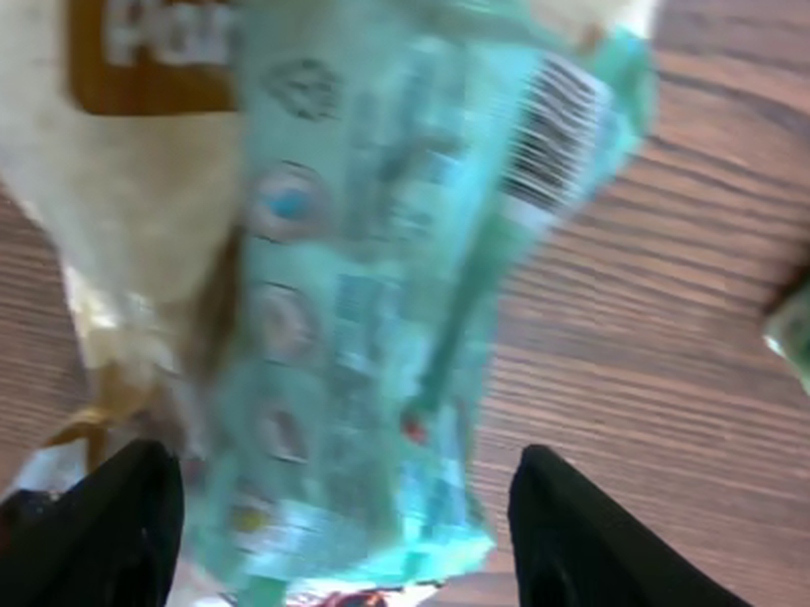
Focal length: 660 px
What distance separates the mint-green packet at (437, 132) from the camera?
10.3 cm or so.
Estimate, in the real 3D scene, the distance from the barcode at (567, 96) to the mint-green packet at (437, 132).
roughly 2.3 cm
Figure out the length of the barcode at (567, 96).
Somewhere around 2.4 cm.
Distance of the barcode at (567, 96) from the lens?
The depth is 10.7 cm.
